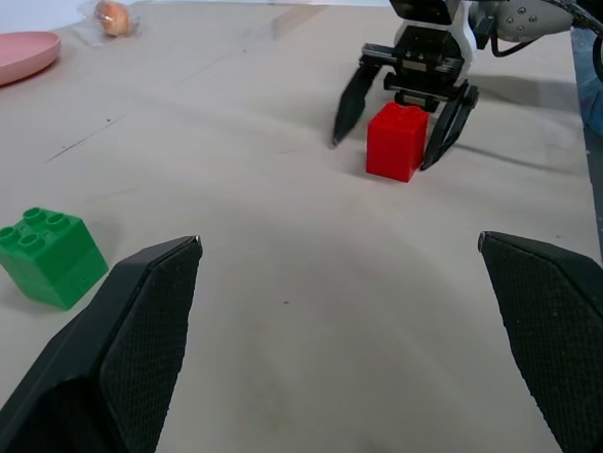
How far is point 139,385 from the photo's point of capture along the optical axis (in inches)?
2.63

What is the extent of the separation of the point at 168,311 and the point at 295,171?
8.59 inches

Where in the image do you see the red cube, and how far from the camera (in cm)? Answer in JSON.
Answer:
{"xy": [396, 141], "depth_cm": 25.4}

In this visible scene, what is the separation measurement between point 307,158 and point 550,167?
168 mm

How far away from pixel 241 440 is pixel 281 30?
0.57 metres

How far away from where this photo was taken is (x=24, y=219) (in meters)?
0.20

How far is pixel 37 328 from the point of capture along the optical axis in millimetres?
200

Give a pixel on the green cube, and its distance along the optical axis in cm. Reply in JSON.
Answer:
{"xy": [40, 257], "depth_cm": 18.7}

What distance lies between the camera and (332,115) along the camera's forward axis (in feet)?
1.15

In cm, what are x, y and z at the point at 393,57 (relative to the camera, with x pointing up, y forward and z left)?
(12.6, 30.1, -6.8)

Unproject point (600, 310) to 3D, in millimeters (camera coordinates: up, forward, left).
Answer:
(-13, 63, -47)

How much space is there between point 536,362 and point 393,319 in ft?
0.35

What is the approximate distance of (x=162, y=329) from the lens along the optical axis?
0.08 metres

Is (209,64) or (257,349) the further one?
(209,64)

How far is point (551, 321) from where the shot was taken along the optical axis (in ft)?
0.24

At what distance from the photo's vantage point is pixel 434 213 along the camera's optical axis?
0.794ft

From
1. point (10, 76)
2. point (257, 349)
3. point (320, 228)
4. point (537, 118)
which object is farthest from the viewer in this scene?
point (10, 76)

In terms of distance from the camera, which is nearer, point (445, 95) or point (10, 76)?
point (445, 95)

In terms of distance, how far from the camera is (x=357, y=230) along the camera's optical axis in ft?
0.77
